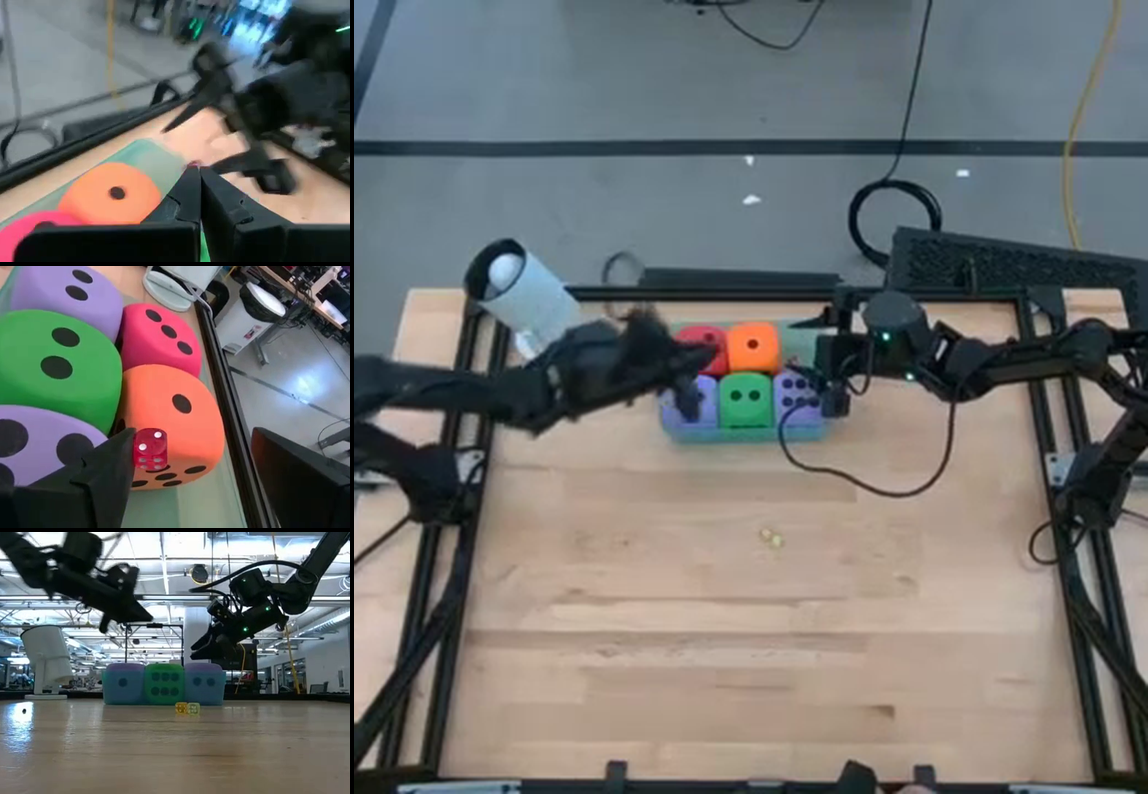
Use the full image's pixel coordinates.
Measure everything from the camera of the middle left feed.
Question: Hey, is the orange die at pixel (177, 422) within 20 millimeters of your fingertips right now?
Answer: No.

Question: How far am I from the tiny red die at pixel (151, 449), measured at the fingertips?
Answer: About 2.2 centimeters.

